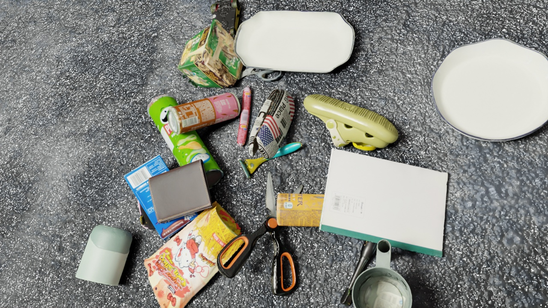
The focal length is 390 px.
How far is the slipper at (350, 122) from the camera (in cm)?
75.6
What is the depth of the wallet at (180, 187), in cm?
76.4
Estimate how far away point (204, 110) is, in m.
0.797
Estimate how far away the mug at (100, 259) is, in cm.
80.2
